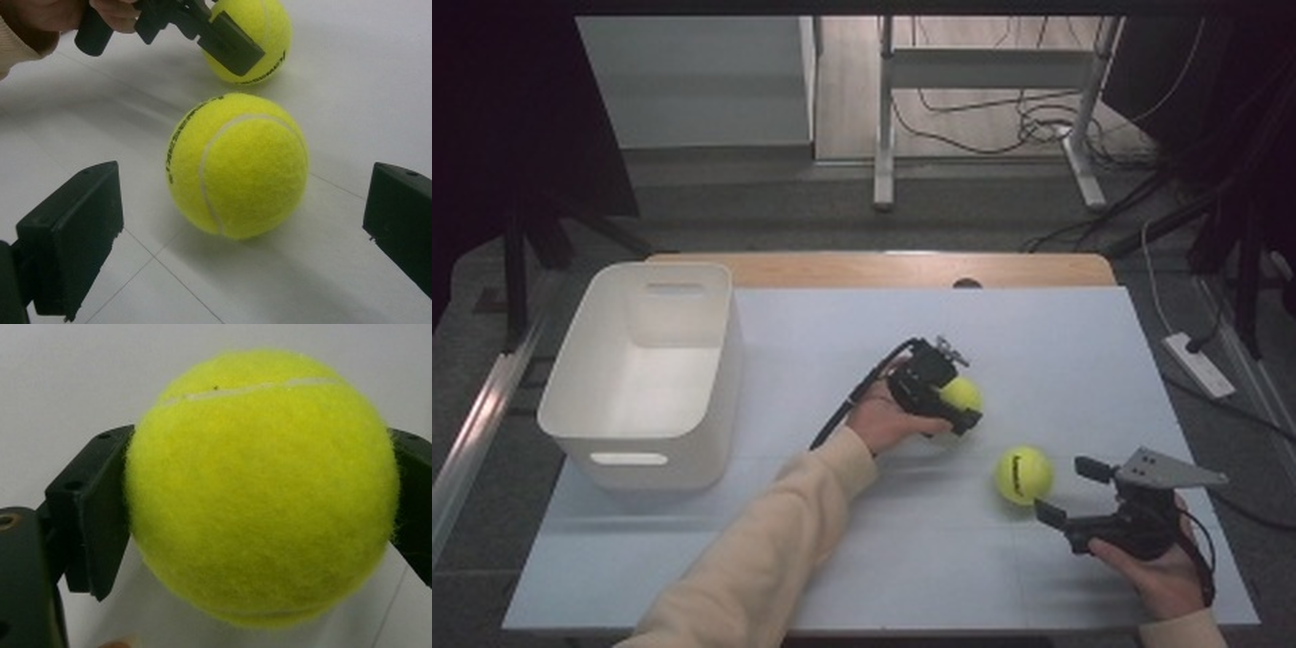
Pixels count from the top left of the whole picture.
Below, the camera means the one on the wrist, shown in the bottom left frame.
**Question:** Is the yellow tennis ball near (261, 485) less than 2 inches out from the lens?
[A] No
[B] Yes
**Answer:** [A] No

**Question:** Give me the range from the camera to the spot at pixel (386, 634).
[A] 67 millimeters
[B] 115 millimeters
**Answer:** [B] 115 millimeters

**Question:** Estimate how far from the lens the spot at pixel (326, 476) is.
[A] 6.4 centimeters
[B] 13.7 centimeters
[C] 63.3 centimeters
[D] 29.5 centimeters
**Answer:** [A] 6.4 centimeters

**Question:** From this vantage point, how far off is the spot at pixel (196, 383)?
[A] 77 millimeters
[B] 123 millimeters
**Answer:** [A] 77 millimeters

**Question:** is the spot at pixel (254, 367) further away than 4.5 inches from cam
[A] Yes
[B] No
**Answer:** [B] No

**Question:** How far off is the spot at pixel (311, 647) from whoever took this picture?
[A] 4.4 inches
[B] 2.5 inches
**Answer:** [A] 4.4 inches

